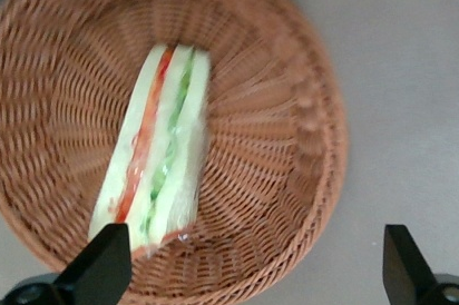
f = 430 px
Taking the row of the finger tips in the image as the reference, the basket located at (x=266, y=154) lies above it.
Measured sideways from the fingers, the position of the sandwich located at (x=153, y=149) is 8.1 centimeters left.
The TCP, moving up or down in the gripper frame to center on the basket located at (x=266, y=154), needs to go 3.1 centimeters down.
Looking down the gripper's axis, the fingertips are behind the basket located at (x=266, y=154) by 19.5 centimeters.
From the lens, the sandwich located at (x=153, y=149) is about 29.1 centimeters away.
